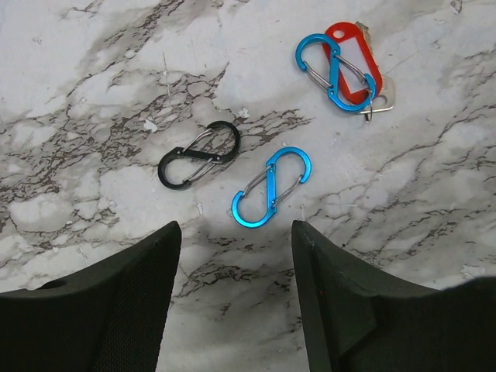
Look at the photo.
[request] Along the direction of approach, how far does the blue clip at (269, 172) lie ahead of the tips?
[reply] roughly 1.2 inches
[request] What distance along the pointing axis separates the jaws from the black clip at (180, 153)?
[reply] roughly 1.7 inches
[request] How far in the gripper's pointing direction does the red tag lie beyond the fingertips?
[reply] roughly 3.6 inches
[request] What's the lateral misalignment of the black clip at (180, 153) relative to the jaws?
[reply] 1.2 inches to the left
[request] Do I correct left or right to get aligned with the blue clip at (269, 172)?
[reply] right
